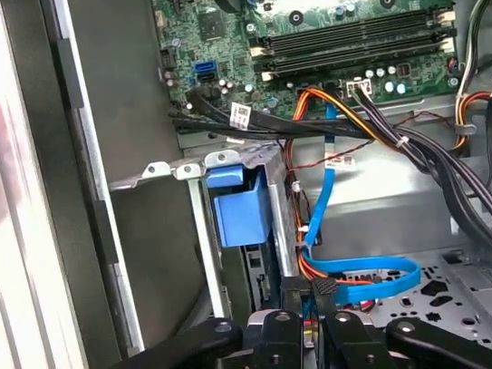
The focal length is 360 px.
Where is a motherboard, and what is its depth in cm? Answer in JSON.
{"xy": [265, 15], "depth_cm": 30.4}
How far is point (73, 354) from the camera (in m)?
0.382
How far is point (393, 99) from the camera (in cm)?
30.2
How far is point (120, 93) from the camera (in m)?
0.232
